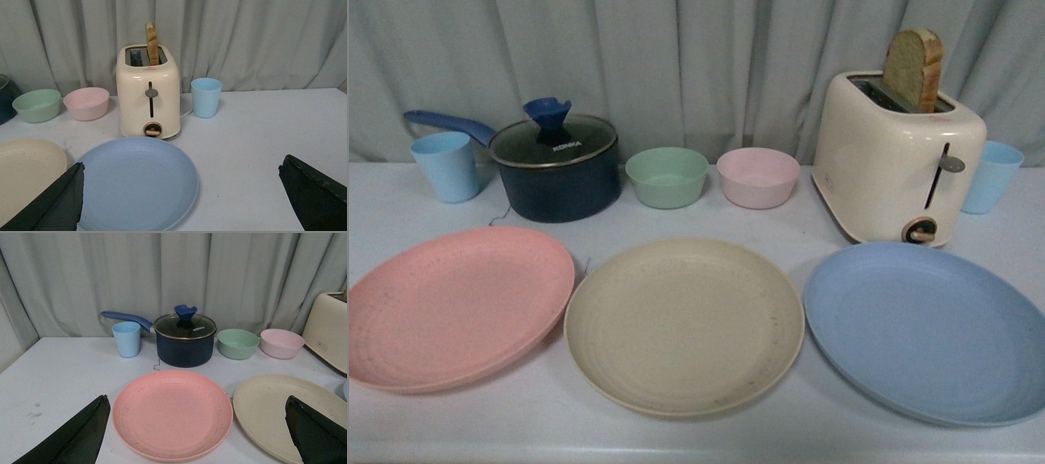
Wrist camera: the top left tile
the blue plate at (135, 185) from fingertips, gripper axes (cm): left 4.0, down 26.1, forward 22.6
